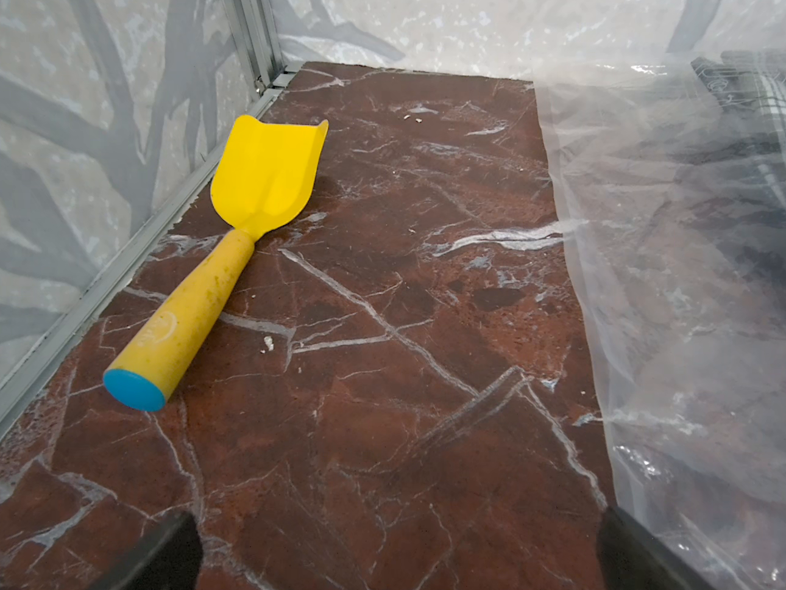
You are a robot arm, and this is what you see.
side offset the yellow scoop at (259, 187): Left by 8.7 centimeters.
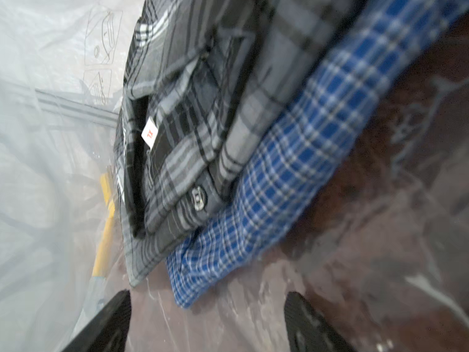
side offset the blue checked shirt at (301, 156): Right by 2.8 centimeters.
